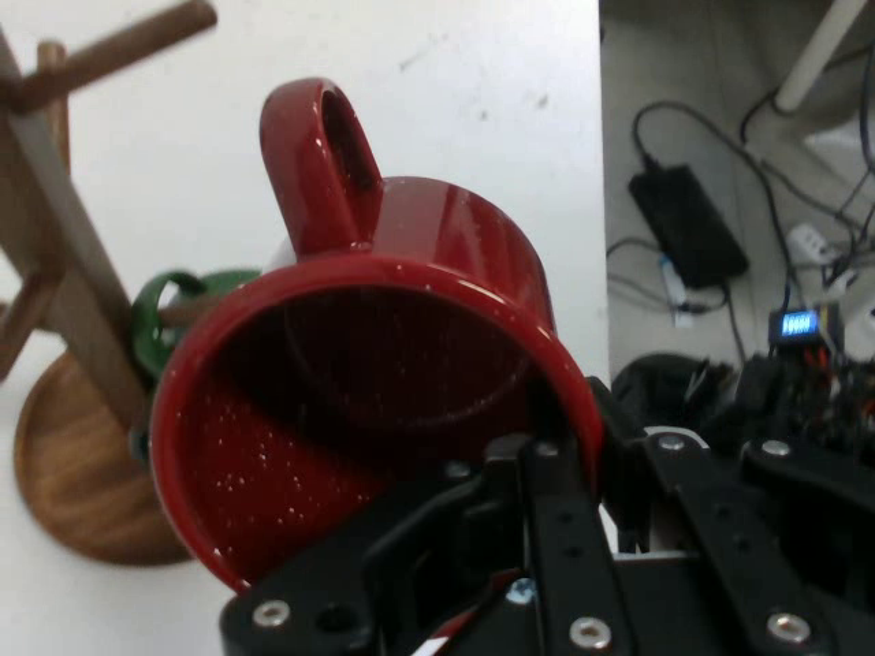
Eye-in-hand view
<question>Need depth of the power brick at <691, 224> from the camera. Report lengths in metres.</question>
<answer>1.158 metres</answer>
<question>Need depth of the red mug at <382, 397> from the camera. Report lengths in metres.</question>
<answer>0.233 metres</answer>
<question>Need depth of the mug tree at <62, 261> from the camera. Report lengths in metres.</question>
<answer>0.267 metres</answer>
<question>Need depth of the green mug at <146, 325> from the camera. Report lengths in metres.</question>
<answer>0.320 metres</answer>
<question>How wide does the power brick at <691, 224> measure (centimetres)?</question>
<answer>9.6 centimetres</answer>
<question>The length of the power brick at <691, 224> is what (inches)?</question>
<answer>7.7 inches</answer>
